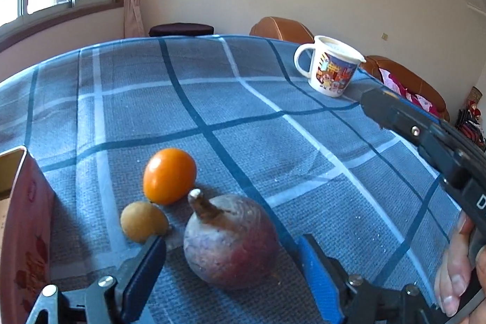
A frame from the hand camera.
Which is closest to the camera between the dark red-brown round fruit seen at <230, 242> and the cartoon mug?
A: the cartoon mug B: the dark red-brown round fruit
B
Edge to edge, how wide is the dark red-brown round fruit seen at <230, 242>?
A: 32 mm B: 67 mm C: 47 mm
C
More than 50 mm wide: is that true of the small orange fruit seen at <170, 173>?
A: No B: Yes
A
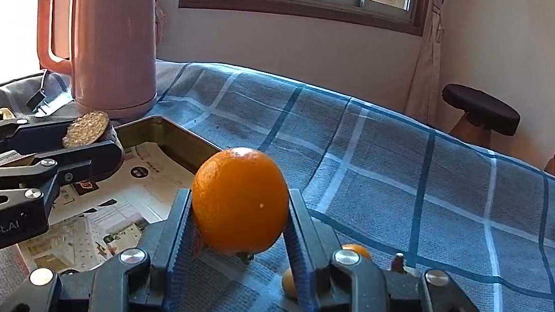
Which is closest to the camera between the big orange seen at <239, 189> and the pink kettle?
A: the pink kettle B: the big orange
B
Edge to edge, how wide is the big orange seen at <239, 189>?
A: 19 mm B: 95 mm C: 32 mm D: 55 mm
C
